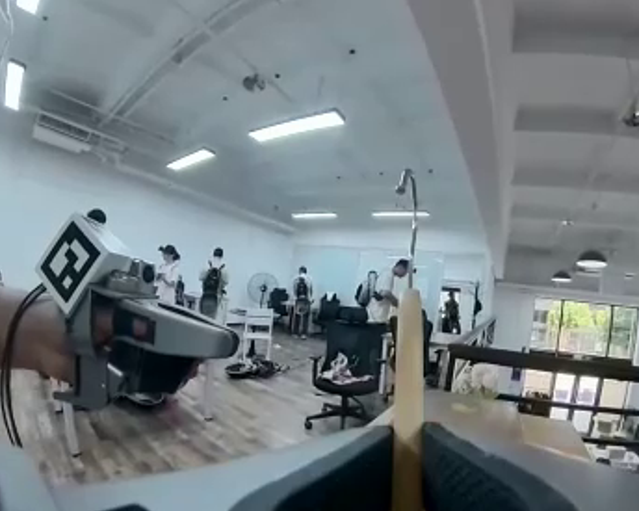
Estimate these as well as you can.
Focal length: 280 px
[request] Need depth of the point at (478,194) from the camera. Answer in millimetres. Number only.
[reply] 1982
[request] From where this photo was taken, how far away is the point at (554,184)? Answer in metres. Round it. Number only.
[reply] 3.49
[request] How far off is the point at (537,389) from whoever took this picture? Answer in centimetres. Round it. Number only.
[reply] 549
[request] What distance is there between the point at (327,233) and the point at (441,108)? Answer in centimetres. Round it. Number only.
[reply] 363
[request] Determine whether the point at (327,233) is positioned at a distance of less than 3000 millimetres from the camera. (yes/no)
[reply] No.
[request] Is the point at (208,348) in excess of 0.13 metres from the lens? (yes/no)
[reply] Yes.
